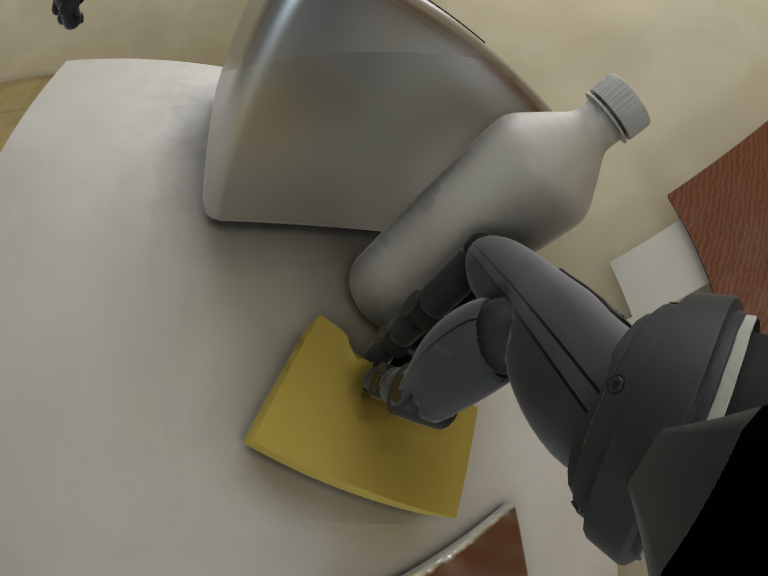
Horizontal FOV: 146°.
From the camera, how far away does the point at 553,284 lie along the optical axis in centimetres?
7.4

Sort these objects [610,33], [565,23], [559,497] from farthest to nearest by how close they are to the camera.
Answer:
[565,23] → [610,33] → [559,497]

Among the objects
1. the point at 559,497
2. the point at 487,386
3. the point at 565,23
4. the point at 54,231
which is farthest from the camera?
the point at 565,23

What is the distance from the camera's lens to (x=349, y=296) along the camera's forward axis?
22.6cm

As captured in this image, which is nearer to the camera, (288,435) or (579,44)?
(288,435)

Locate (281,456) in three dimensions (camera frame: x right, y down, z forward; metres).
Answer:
(-0.048, 0.079, 0.120)

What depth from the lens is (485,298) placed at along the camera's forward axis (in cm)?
9.3

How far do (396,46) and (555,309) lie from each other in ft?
0.41

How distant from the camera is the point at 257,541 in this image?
0.11 meters

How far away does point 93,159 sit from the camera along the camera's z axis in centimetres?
13.8

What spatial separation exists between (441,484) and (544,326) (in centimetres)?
13.9

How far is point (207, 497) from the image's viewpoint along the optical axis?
113 mm

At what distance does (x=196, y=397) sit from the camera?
13.6 cm

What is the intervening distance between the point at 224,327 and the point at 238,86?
0.435 feet

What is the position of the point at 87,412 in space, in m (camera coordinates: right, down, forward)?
(-0.156, 0.065, 0.093)

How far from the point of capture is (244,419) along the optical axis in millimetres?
146

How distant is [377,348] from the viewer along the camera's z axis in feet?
0.55

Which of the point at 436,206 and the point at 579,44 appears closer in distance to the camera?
the point at 436,206

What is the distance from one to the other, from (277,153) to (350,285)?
0.11 meters

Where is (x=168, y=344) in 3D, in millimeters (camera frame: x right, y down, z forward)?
(-122, 32, 138)

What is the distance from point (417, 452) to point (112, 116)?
0.36 meters

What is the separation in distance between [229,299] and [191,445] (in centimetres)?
9.1

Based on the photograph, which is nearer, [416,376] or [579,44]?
[416,376]
